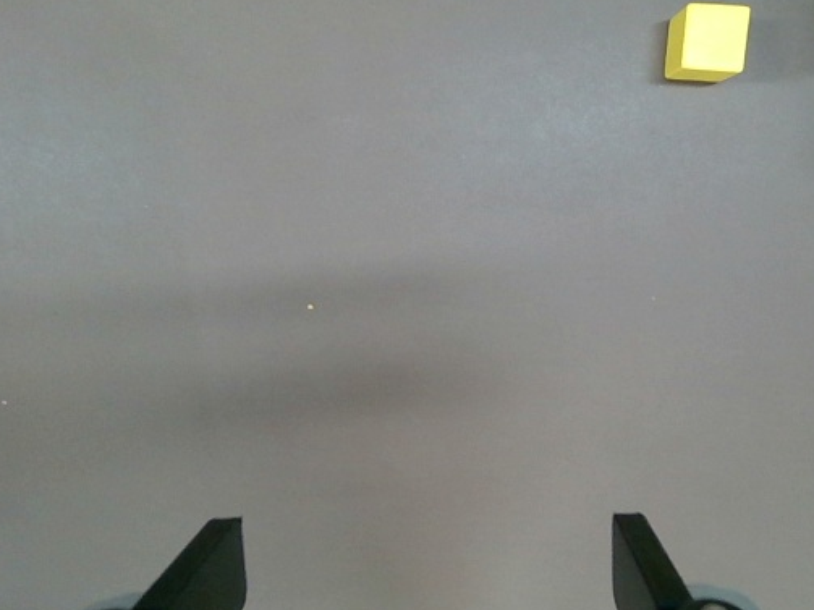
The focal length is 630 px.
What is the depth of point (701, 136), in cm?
54.0
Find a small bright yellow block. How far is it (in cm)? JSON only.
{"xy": [704, 33], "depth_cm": 48.6}
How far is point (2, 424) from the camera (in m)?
0.593
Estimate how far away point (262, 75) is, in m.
0.537
